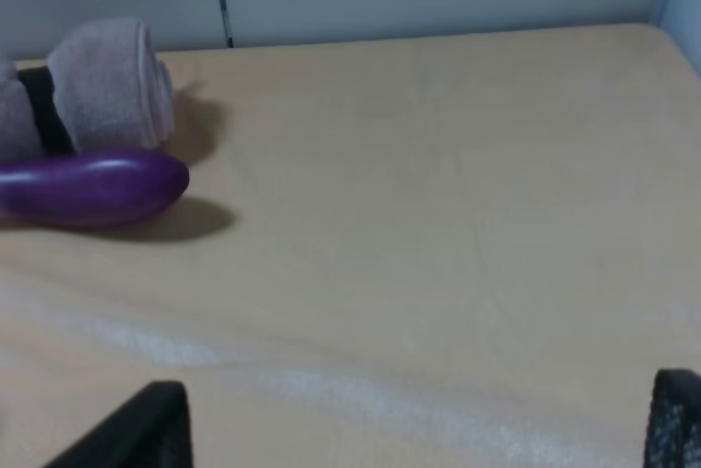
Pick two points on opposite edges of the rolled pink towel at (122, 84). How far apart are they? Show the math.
True span ≈ 8.2 cm
Endpoints: (53, 96), (169, 77)
Apparent span = √((169 − 53)² + (96 − 77)²) = 118 px
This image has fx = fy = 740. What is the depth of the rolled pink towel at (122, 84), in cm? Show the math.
Distance = focal length × true span / apparent span = 740 × 8.2 / 118 = 51.4 cm
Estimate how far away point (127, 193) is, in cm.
48.3
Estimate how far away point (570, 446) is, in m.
0.408
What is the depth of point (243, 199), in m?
0.549
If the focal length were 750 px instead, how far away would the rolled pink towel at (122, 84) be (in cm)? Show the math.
Distance = focal length × true span / apparent span = 750 × 8.2 / 118 = 52.1 cm
